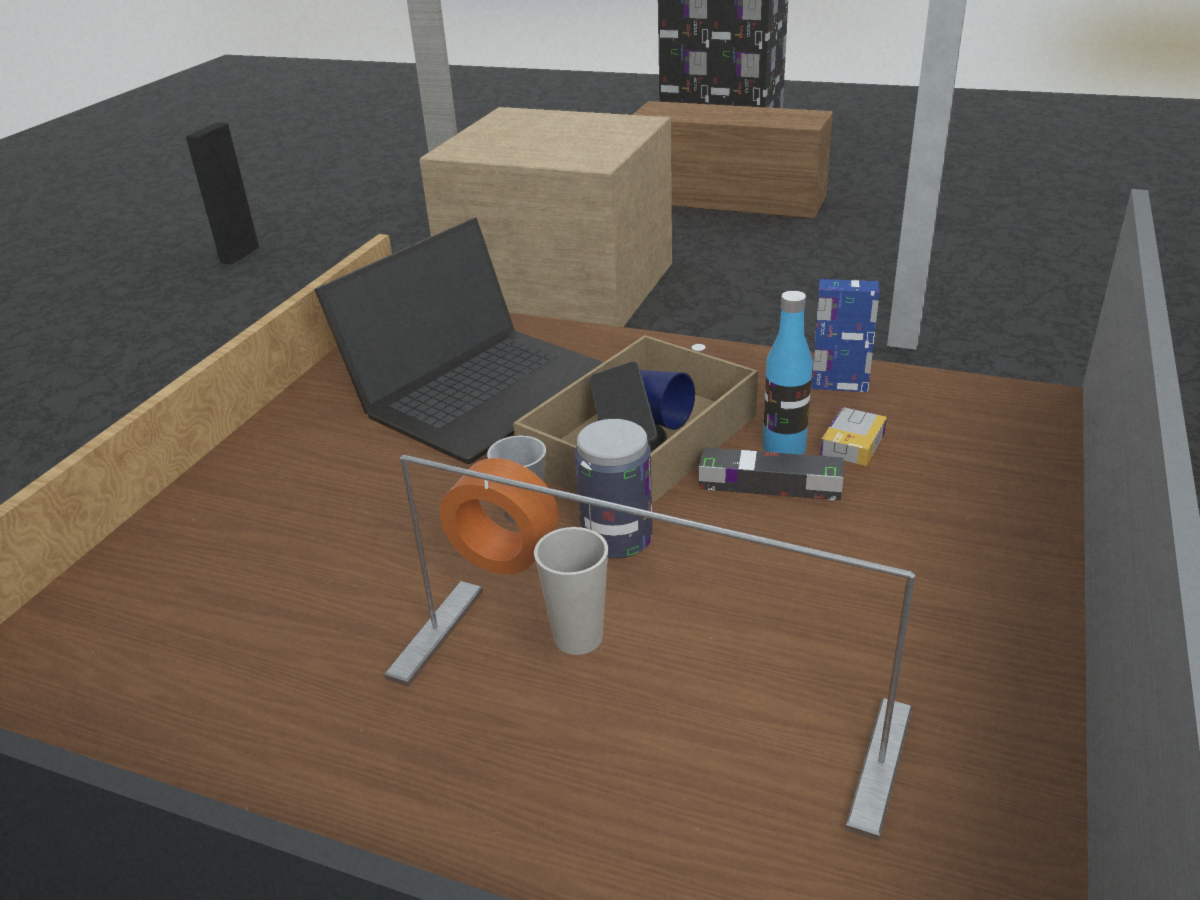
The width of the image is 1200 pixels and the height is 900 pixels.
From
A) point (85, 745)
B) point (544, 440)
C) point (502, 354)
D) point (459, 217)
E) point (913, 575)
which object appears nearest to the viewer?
point (913, 575)

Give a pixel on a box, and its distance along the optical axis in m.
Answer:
[853,436], 1.388 m

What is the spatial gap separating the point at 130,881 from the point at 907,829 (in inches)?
26.62

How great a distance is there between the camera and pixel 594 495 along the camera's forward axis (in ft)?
3.90

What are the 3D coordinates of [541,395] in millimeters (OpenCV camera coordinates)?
(-89, -83, 1550)

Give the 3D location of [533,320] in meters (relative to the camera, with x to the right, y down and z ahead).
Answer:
(-0.117, -0.227, 1.788)

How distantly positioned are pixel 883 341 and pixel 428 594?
231.5cm

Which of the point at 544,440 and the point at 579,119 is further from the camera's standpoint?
the point at 579,119

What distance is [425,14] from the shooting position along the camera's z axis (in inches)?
154.58

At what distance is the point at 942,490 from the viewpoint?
1324 millimetres

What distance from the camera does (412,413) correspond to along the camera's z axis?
1523 mm

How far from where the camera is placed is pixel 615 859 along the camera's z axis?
902 millimetres

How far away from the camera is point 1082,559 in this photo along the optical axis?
3.938 ft

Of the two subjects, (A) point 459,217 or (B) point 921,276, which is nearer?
(B) point 921,276

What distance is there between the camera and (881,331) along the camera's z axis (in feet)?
10.39

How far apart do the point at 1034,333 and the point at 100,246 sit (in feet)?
11.46

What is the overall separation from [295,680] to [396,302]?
660mm

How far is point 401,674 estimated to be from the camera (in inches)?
42.68
